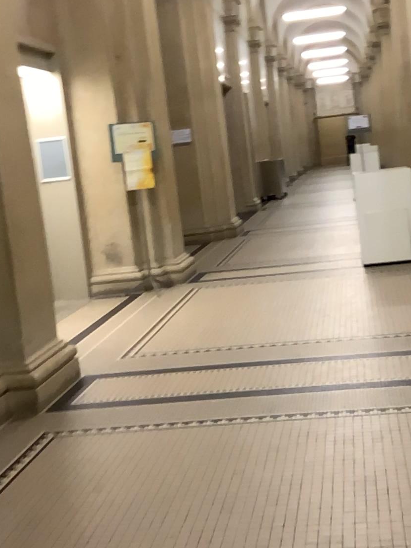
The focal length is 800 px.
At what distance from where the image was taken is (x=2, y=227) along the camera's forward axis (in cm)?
485

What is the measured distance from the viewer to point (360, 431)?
3838 mm

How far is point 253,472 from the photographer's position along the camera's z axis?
11.6 ft

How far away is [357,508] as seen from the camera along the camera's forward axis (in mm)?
3069

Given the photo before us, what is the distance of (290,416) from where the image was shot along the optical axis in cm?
418

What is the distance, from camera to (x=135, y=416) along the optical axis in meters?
4.48

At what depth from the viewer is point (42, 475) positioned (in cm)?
383

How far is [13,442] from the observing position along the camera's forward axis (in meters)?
4.33

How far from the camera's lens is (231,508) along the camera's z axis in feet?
10.6
